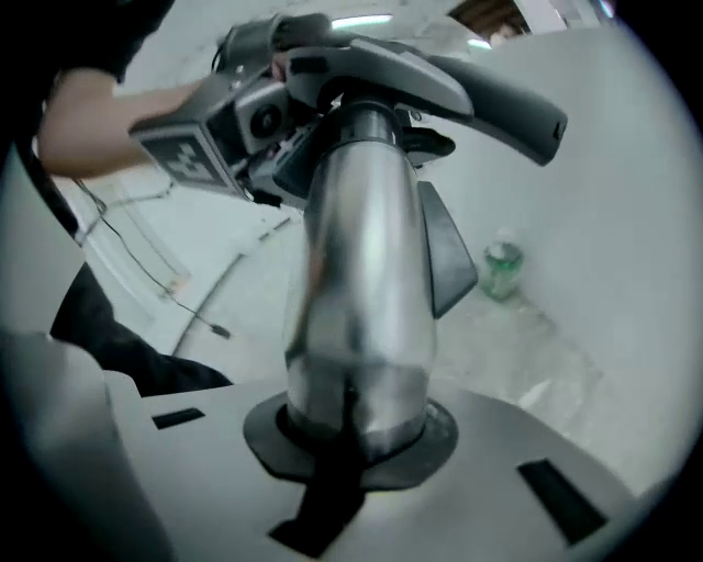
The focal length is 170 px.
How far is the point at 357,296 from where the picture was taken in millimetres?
50

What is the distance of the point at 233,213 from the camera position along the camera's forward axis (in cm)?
243.7

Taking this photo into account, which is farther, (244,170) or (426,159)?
(426,159)

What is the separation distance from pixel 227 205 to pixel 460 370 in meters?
3.522

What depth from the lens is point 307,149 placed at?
0.275 ft

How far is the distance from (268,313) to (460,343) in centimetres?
97.7

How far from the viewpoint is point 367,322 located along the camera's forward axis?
0.048 m

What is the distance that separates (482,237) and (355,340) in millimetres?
574

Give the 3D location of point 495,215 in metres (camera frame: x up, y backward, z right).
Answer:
(0.174, -0.344, 0.372)

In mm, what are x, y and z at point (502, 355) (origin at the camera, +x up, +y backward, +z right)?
(-178, -304, 357)

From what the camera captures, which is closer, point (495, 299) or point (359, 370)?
point (359, 370)

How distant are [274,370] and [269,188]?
2.377 ft

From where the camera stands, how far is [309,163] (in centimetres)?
9.0

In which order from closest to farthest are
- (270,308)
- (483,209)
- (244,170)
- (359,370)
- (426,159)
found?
1. (359,370)
2. (244,170)
3. (426,159)
4. (483,209)
5. (270,308)

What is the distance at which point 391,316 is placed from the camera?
50 mm

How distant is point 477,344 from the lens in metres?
0.353

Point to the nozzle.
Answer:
(460, 88)

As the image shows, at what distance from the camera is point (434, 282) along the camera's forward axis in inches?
2.42
